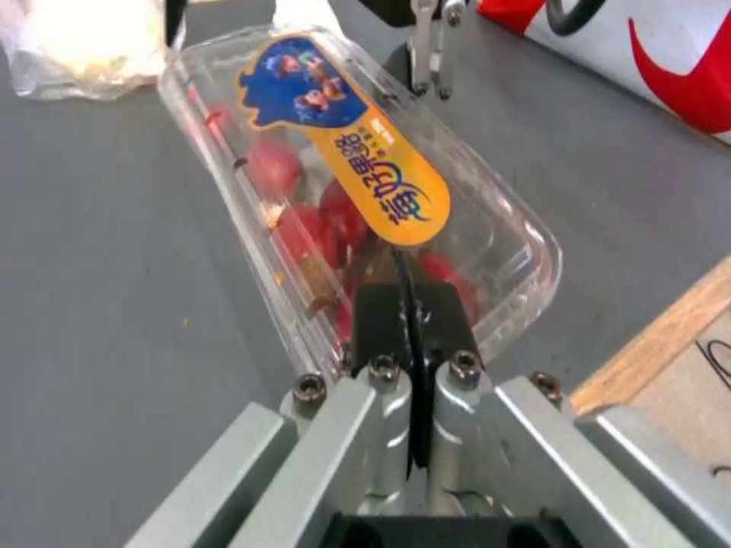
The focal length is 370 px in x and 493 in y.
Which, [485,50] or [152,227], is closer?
[152,227]

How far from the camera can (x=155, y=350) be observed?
14.1cm

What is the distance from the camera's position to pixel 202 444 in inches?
4.83

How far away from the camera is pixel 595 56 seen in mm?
320

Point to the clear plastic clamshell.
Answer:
[359,189]

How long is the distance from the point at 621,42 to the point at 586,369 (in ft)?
0.82

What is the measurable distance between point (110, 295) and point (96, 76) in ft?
0.46

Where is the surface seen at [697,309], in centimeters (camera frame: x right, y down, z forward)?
(16.0, 1.1, 17.6)

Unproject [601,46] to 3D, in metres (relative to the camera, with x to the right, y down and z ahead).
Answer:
(0.200, -0.148, 0.311)

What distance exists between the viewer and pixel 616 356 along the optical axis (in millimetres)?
156

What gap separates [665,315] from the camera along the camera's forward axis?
0.17 metres

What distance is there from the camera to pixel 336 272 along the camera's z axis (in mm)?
147

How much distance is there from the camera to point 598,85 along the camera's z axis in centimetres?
31.9

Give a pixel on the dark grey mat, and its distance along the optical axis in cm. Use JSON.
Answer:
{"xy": [114, 304], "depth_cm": 15.0}

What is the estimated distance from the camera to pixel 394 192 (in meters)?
0.15

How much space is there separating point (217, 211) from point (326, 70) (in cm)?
7.8

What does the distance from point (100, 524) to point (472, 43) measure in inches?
14.71

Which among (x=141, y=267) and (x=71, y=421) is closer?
(x=71, y=421)

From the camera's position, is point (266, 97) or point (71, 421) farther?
point (266, 97)
